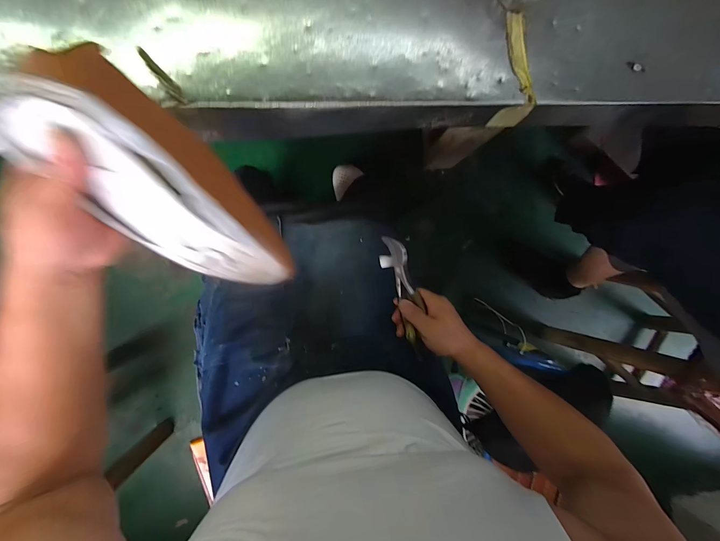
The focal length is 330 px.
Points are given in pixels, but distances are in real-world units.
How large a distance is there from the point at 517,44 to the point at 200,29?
363 millimetres

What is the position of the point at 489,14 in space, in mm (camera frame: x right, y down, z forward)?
(155, -307, 390)

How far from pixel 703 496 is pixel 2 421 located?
205.1cm

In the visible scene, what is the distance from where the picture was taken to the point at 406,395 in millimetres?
421

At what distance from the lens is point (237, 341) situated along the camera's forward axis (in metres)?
0.485

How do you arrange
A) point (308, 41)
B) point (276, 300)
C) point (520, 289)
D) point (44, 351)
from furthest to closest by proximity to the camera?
point (520, 289)
point (276, 300)
point (308, 41)
point (44, 351)

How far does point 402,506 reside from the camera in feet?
0.854

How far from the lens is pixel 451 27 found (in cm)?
38.2

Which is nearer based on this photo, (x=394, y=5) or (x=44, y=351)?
(x=44, y=351)

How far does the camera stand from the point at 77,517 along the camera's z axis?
0.245m

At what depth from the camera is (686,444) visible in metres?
1.549

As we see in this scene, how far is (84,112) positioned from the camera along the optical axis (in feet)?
0.655

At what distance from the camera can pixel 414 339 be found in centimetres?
50.3

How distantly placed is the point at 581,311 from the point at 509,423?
36.57 inches

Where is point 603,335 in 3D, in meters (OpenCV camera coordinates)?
(0.877, 0.235, 1.171)

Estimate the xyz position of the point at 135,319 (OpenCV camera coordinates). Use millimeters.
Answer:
(-689, 150, 1000)

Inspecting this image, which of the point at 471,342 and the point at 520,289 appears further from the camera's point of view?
the point at 520,289

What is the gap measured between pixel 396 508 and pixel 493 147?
1023mm

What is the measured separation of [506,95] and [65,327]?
1.663 feet

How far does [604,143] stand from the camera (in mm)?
1015

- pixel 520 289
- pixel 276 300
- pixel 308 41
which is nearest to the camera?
pixel 308 41

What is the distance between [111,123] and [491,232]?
3.487 feet

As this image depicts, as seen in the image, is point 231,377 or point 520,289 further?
point 520,289
